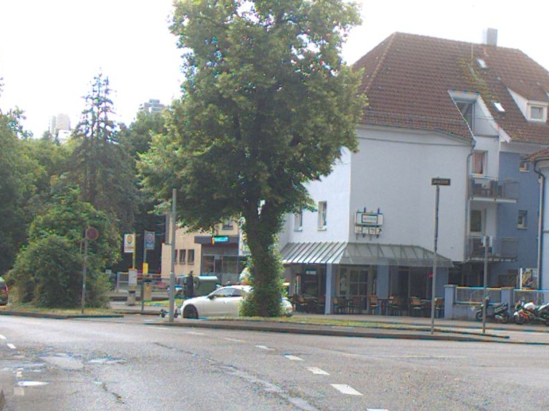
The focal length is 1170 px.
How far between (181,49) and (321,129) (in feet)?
17.4

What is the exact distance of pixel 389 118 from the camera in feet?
189

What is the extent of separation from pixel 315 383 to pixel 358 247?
4011 centimetres

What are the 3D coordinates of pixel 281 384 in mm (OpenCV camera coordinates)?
(100, 2368, 16194)

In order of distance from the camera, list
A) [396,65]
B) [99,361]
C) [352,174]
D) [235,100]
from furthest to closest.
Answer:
1. [396,65]
2. [352,174]
3. [235,100]
4. [99,361]

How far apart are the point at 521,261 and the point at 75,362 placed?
146 ft

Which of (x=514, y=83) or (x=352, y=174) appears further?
(x=514, y=83)

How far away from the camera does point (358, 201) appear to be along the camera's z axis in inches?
2230

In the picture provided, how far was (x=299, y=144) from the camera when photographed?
130 ft

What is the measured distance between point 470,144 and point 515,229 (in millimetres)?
5466

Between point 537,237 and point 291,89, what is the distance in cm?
2801

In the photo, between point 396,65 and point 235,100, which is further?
point 396,65

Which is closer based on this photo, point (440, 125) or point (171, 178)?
point (171, 178)

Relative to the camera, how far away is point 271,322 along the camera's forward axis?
35733mm

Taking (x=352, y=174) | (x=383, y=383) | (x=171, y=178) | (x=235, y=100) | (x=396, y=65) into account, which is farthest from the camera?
(x=396, y=65)

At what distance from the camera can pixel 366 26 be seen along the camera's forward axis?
129 ft

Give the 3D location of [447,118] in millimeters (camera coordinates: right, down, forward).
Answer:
(8785, -4216, 59475)

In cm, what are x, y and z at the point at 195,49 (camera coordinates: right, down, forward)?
(-232, -444, 3558)

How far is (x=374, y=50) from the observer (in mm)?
64453

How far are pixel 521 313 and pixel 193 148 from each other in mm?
18948

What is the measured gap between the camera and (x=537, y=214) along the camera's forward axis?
201 ft

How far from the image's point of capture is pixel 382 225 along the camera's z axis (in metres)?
57.0

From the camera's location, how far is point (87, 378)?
16.8 m
